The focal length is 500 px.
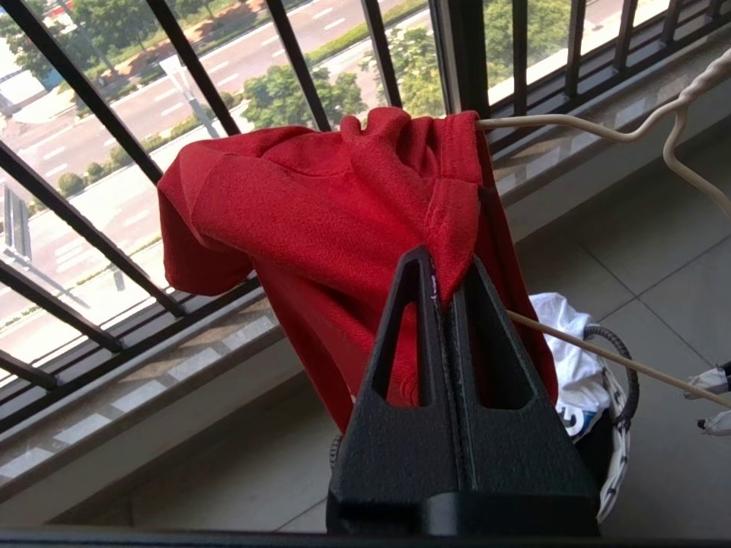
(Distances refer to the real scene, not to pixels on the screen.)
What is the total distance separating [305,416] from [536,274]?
66.4cm

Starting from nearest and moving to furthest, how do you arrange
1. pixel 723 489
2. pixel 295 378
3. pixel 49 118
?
1. pixel 49 118
2. pixel 723 489
3. pixel 295 378

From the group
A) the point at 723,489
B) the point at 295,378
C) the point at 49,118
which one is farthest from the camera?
the point at 295,378

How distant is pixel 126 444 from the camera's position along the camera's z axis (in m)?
0.996

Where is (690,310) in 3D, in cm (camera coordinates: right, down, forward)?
(72.6, 8.2, 106.0)

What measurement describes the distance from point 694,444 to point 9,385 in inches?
51.17

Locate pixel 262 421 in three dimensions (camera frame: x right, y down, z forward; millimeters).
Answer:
(-240, 345, 1167)

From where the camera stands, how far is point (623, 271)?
1163 mm

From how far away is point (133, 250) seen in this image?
866mm

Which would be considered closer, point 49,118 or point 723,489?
point 49,118

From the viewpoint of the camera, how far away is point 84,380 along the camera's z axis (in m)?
0.947

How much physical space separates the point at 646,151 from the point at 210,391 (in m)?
1.146

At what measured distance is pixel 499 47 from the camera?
928mm

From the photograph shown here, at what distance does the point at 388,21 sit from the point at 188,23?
32.3 cm

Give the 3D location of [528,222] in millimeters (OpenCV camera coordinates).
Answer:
(385, -121, 1147)

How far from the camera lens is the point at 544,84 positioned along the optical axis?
1.043 metres

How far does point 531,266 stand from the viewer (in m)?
1.256

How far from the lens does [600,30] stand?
1028 millimetres

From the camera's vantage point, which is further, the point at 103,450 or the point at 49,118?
the point at 103,450

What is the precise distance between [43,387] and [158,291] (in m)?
0.281

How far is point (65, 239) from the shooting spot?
80.0 centimetres

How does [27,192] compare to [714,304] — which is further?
[714,304]

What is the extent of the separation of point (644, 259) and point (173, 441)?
1161 mm
